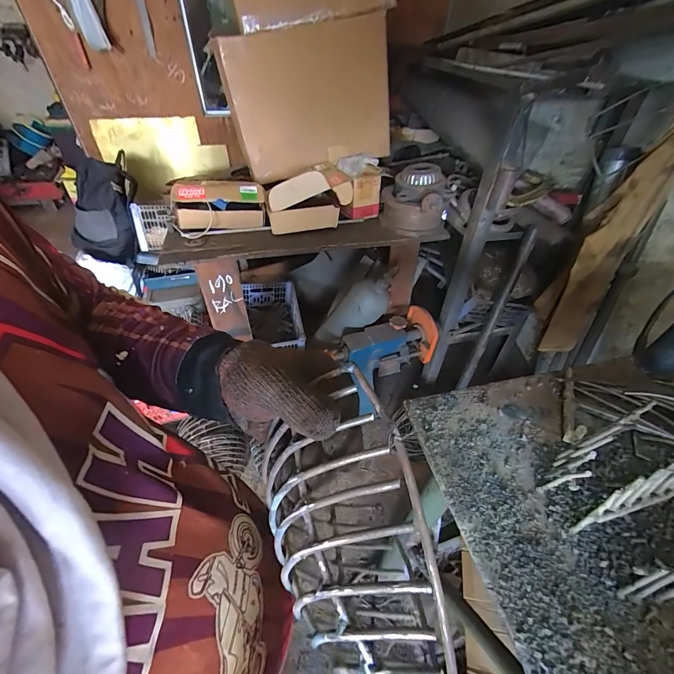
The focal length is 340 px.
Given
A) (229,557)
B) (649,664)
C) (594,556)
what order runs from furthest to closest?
(594,556) > (649,664) > (229,557)

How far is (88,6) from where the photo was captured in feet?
4.078

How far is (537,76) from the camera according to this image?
0.844 meters

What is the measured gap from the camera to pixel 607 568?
35.3 cm

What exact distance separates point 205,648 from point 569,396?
51.8 cm

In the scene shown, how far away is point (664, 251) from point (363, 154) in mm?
958

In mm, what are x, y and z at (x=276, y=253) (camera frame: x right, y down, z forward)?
(-178, -248, 1010)

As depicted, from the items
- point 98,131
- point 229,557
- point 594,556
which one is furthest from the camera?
point 98,131

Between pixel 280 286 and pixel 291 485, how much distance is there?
1.539 meters

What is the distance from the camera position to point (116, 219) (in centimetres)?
138.1

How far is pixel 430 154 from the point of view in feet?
5.111

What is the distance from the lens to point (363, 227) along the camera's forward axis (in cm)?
118.2

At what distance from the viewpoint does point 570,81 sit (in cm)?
74.4

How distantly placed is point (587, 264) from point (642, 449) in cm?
65.9

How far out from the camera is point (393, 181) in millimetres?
1181

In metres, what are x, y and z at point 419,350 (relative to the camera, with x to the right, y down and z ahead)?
(0.320, 0.052, 1.329)

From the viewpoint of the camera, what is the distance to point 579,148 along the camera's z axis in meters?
1.130

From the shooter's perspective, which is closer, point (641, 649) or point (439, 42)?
point (641, 649)

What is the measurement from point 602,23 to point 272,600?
1.205 m

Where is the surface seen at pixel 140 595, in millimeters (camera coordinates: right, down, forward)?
(-115, 151, 200)

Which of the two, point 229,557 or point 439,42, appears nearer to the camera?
point 229,557

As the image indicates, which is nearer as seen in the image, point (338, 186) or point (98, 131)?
point (338, 186)

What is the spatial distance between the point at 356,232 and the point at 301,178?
0.243 metres
